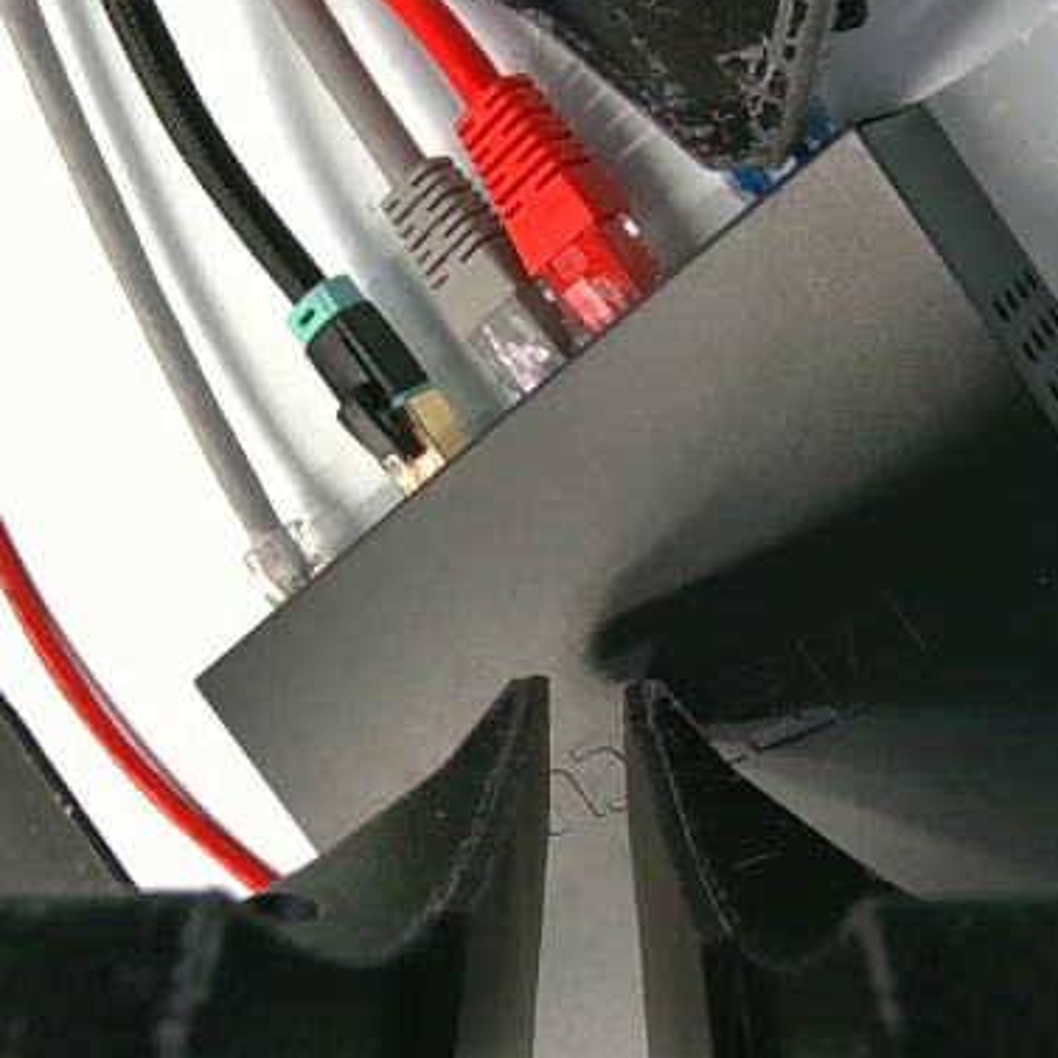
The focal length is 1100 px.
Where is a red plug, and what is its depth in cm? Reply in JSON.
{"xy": [579, 245], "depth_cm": 14.0}
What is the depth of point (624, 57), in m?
0.102
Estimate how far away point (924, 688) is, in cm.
13.0
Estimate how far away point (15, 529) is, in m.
0.271
